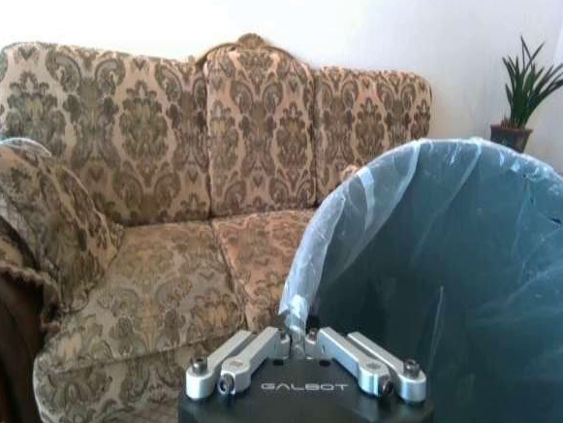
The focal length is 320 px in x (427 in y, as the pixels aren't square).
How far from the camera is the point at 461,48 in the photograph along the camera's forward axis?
218.0 centimetres

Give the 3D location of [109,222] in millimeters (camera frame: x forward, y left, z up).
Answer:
(1125, 623, -30)

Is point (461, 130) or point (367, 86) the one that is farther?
point (461, 130)

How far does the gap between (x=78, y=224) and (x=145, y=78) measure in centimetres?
55.7

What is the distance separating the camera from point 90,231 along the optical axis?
3.134ft

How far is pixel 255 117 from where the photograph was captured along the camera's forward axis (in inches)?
56.14

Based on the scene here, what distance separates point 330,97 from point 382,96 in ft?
0.98

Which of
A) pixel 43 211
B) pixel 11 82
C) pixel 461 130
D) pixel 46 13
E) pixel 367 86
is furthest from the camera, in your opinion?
pixel 461 130

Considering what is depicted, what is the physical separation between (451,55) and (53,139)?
2.31 meters

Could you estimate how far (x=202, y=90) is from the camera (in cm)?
135.6

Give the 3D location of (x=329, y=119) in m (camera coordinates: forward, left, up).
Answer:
(1.575, -0.240, 0.342)

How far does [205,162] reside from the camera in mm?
1375

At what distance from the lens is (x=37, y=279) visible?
77.5 centimetres

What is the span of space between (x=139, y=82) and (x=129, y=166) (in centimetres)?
25.0

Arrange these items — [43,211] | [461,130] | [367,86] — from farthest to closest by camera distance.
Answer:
1. [461,130]
2. [367,86]
3. [43,211]

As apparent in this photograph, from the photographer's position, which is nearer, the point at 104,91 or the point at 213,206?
the point at 104,91

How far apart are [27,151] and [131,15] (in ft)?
2.55

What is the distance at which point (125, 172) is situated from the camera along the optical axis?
123.2cm

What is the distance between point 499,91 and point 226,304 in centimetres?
252.1

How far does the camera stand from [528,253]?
0.947 feet

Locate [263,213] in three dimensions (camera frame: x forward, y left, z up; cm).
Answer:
(144.1, 8.5, -0.8)

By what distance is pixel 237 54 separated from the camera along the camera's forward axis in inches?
55.21

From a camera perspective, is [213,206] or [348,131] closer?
[213,206]
